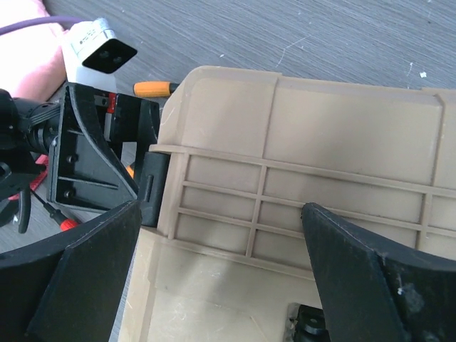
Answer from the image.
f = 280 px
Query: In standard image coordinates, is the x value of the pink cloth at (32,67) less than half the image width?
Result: yes
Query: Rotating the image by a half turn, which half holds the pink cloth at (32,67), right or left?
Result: right
